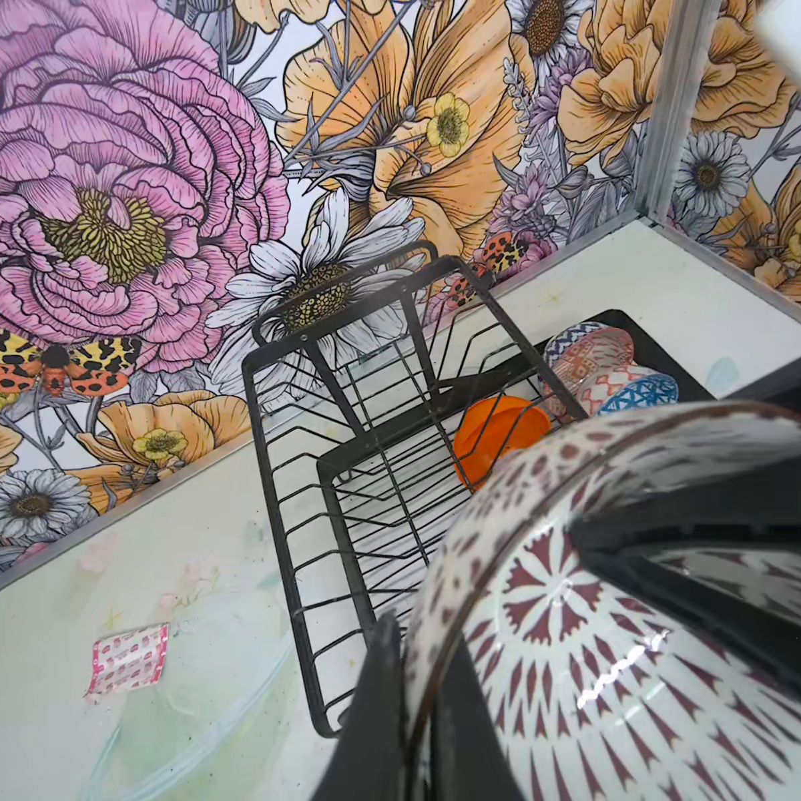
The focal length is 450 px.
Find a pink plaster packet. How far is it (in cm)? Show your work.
Location: (128, 657)
Edge pixels: (120, 633), (134, 688)
Span in pixels = sqrt((134 - 120)^2 + (688 - 633)^2) = 57 px
Actual span: about 6.0 cm
Distance = focal length * actual span / span in pixels = 450 * 6.0 / 57 = 47.4 cm
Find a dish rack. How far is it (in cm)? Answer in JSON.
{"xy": [355, 426], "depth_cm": 50.0}
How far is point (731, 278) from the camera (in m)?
0.627
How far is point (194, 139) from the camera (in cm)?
42.1
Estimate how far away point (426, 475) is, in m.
0.547
